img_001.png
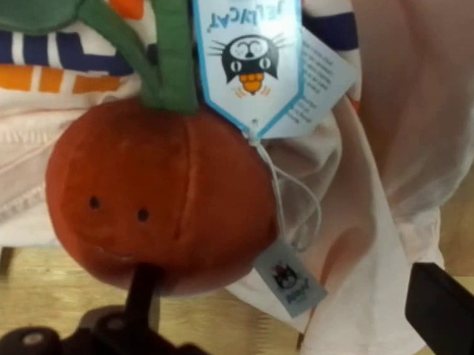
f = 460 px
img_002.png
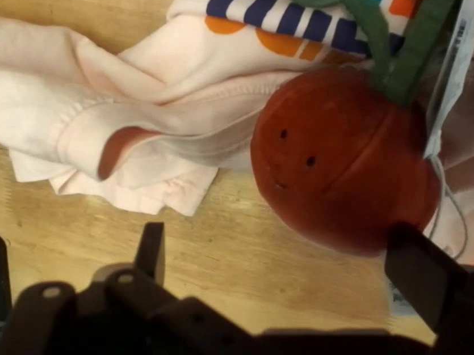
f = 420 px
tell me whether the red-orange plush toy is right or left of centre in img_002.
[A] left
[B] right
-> B
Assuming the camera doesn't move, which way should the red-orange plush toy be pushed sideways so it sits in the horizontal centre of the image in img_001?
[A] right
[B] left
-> A
